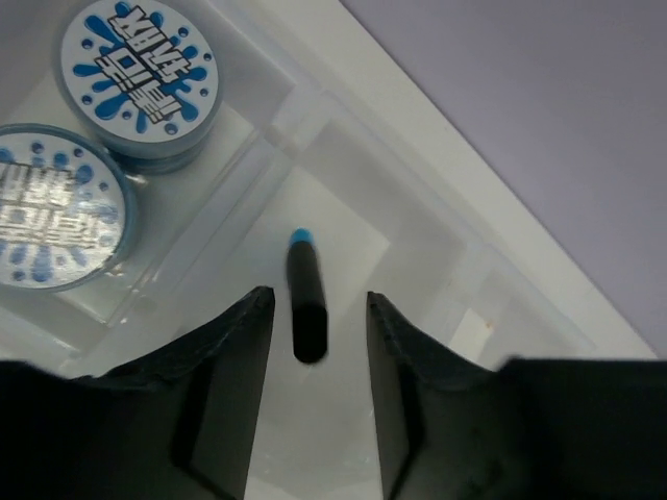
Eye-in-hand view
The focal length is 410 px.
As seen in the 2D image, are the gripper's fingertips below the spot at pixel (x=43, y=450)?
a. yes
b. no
b
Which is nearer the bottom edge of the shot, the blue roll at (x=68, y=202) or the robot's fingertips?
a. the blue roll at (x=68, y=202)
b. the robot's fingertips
b
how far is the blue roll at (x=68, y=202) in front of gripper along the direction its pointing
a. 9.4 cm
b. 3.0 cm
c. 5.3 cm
b
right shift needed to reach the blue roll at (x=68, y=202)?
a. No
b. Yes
a
